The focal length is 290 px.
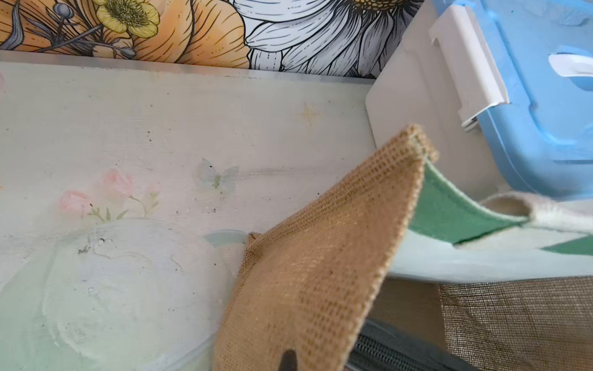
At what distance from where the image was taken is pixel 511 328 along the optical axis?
0.888ft

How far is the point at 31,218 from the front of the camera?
0.254 metres

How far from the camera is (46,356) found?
22.3cm

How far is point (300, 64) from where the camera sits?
0.429 metres

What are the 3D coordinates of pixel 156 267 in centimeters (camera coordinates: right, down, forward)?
(-12.8, 7.0, 26.9)

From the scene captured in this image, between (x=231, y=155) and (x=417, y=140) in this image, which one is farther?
(x=231, y=155)

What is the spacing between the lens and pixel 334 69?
1.482 feet

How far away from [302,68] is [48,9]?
0.283m

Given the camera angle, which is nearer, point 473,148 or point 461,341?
point 473,148

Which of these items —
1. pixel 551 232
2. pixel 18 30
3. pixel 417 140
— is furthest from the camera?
pixel 18 30

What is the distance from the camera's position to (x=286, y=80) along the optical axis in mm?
403

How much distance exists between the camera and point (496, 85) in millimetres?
244

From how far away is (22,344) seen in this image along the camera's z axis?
0.726ft

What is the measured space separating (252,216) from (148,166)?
0.113m

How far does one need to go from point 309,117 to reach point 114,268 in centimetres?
26.8

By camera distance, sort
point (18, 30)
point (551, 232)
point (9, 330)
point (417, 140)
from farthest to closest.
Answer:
point (18, 30)
point (9, 330)
point (551, 232)
point (417, 140)

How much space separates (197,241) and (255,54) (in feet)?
0.792

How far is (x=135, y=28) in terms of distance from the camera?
0.332 m

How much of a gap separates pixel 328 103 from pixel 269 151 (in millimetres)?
119

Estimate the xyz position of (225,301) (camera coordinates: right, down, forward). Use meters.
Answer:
(-0.067, 0.103, 0.277)

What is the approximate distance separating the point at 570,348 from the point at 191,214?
1.152ft

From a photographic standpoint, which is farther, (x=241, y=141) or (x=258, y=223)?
(x=241, y=141)

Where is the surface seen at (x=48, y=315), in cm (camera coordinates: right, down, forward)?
(-19.5, 9.7, 23.3)
